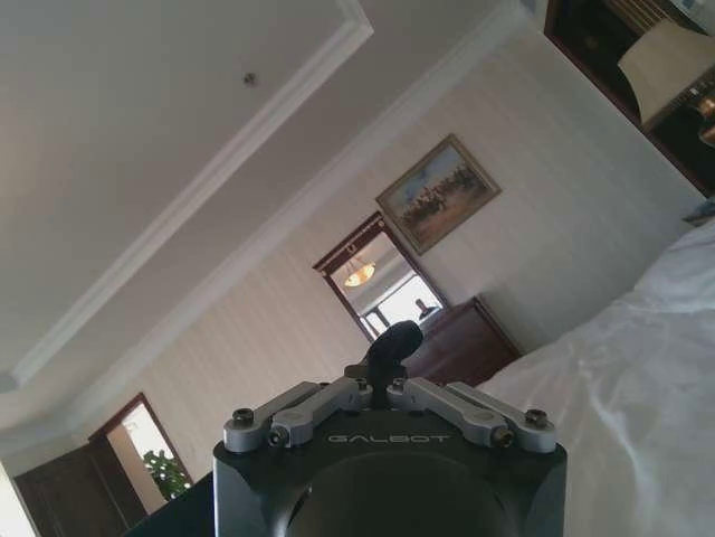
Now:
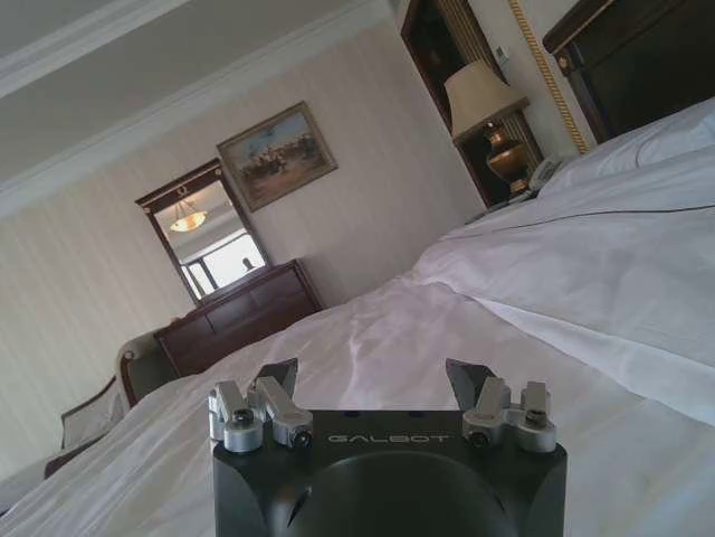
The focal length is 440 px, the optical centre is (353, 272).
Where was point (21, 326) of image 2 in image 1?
[239, 393]
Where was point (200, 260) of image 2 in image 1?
[376, 309]
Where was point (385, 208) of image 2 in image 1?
[566, 222]
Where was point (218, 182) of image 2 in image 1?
[382, 234]
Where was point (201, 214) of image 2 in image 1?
[370, 265]
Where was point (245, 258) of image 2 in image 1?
[417, 300]
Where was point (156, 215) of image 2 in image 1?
[332, 275]
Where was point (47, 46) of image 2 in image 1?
[228, 152]
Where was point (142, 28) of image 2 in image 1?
[296, 113]
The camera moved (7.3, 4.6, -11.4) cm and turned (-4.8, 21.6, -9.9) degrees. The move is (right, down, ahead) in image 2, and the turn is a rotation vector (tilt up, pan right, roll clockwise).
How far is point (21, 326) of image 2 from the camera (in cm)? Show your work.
Same point in image 1: (239, 393)
Lens distortion: small
Corrected for the turn = (239, 393) rotated by (4.8, -21.6, 9.9) degrees = (16, 333)
Disparity in y = 333 - 326 = 7 px, too small to triangulate
Depth by eye ~ 354.1 cm
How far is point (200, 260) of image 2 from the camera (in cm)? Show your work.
Same point in image 1: (376, 309)
Lens distortion: small
Corrected for the turn = (376, 309) rotated by (4.8, -21.6, 9.9) degrees = (202, 261)
Disparity in x = 202 - 200 = 2 px, too small to triangulate
Depth by eye ~ 354.0 cm
